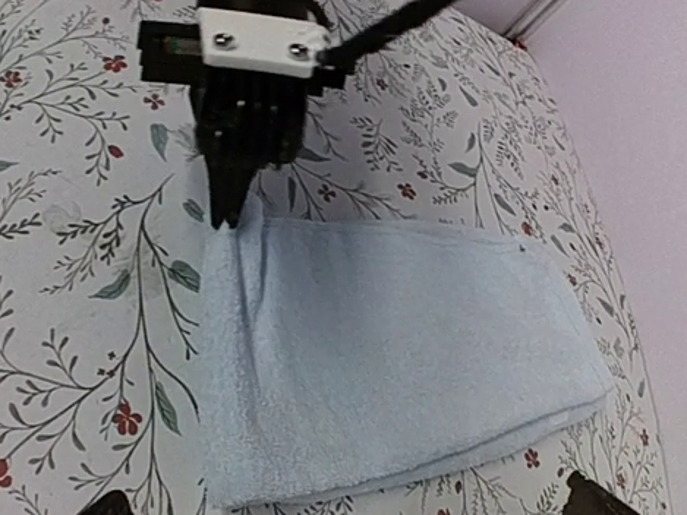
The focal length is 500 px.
(1) How far from the camera would you say the spot at (413, 199) is? No need to be exact. Tell me briefly.
Solution: I'd say 40 cm.
(2) From the camera, how far is the spot at (384, 508)? No need to be exact. Tell me briefly.
Solution: I'd say 27 cm.
(3) How far away from the viewer does the spot at (230, 509) sit? No need to be exact. Tell me briefly.
Solution: Looks like 23 cm.
(4) Depth reading at the spot at (670, 269)? No need to be exact. Tell me briefly.
Solution: Its depth is about 48 cm.
(5) Tell me if the spot at (528, 100) is nearer to the camera than 39 cm. Reply YES or NO.
Solution: NO
(6) Find the distance between the spot at (681, 489) and the camera. No need to be exact. Tell me briefly.
Solution: Maybe 40 cm.
